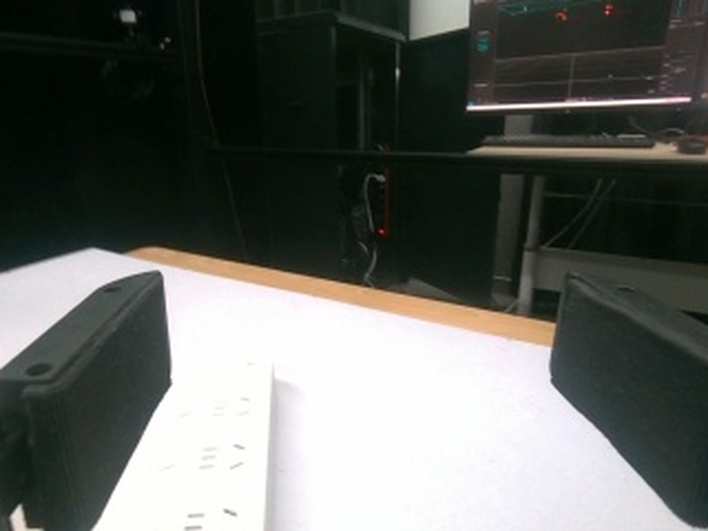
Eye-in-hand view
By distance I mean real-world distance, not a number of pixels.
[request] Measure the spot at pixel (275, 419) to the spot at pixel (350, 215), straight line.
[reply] Roughly 184.8 centimetres
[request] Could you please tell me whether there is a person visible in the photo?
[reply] No, there isn't.
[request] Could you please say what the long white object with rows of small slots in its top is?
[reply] It is a power strip.
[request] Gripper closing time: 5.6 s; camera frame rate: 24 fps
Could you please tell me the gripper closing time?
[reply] The gripper closing time is 5.6 s.
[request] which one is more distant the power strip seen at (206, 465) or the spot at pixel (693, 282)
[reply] The spot at pixel (693, 282)
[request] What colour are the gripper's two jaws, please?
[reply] Black.
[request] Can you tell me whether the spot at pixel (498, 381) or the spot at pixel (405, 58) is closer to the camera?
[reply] The spot at pixel (498, 381)
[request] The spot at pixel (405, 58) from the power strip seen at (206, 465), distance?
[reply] Roughly 218.0 centimetres
